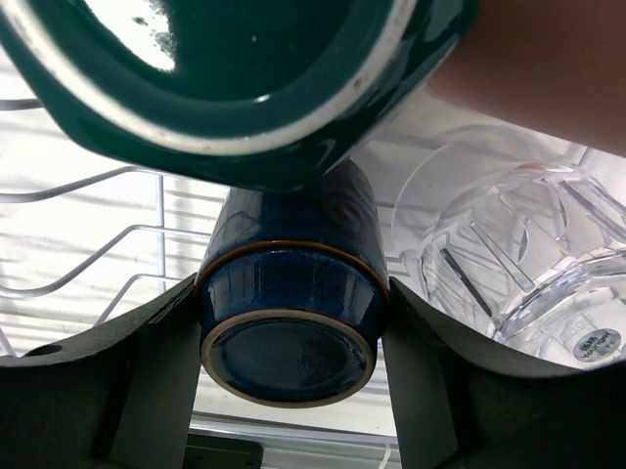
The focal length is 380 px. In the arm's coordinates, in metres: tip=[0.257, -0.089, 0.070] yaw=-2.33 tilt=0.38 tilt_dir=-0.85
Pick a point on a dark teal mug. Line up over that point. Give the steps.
Dark teal mug: pixel (245, 93)
Spot straight below the gripper: (296, 282)
Error right in the image ~ -0.005 m
Error up in the image ~ 0.081 m
Image right, in the arm's axes = (cos(yaw), sin(yaw)) = (cos(-2.33), sin(-2.33)) = (-0.688, -0.725)
Image up, in the arm's axes = (-sin(yaw), cos(yaw)) = (0.725, -0.688)
Move = error right * image right + error up * image up = -0.005 * (-0.688, -0.725) + 0.081 * (0.725, -0.688) = (0.062, -0.052) m
New position = tip + move = (0.257, -0.089) + (0.062, -0.052) = (0.319, -0.141) m
Length of the move = sqrt(0.062**2 + (-0.052)**2) = 0.081 m
Lined up before the move (within 0.02 m)? 0.081 >= 0.02, so no
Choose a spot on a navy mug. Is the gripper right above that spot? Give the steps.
Navy mug: pixel (291, 280)
Spot straight below the gripper: (296, 282)
Error right in the image ~ -0.001 m
Error up in the image ~ 0.031 m
Image right, in the arm's axes = (cos(yaw), sin(yaw)) = (cos(-2.33), sin(-2.33)) = (-0.688, -0.725)
Image up, in the arm's axes = (-sin(yaw), cos(yaw)) = (0.725, -0.688)
Move = error right * image right + error up * image up = -0.001 * (-0.688, -0.725) + 0.031 * (0.725, -0.688) = (0.023, -0.021) m
New position = tip + move = (0.257, -0.089) + (0.023, -0.021) = (0.280, -0.110) m
Length of the move = sqrt(0.023**2 + (-0.021)**2) = 0.031 m
Lined up (within 0.02 m)? 0.031 >= 0.02, so no
